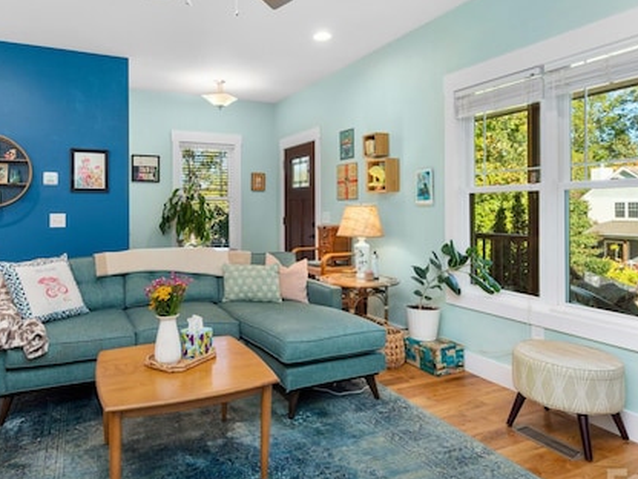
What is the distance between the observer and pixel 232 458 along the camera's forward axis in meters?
2.30

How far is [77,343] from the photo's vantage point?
2.66 meters

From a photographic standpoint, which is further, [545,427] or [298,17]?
[298,17]

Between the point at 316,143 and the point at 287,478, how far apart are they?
388 centimetres

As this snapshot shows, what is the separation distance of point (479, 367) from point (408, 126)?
1985 millimetres

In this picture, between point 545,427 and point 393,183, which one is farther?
point 393,183

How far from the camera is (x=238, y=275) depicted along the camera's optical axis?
365 cm

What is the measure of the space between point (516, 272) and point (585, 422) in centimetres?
111

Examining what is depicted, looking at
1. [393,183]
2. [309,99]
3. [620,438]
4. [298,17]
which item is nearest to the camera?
[620,438]

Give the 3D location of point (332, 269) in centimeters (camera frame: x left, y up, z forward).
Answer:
(-10, -26, 439)

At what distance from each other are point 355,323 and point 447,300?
1.01 metres

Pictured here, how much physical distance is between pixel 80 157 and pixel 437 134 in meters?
3.33

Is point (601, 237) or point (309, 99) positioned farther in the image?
point (309, 99)

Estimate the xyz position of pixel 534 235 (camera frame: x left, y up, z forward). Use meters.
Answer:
(-1.43, 0.05, 3.23)

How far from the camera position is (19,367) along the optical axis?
8.27 ft

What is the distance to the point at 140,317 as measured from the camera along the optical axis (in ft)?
10.4

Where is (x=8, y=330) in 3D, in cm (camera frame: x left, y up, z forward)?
(177, -51, 247)

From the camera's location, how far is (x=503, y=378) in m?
3.34

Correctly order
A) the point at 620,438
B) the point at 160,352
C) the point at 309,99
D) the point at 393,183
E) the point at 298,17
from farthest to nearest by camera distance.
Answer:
the point at 309,99
the point at 393,183
the point at 298,17
the point at 620,438
the point at 160,352

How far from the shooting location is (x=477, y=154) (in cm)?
357

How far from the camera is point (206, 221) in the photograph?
5.55 meters

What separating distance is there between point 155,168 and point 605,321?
4.86 metres

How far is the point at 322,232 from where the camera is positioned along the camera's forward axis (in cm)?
478
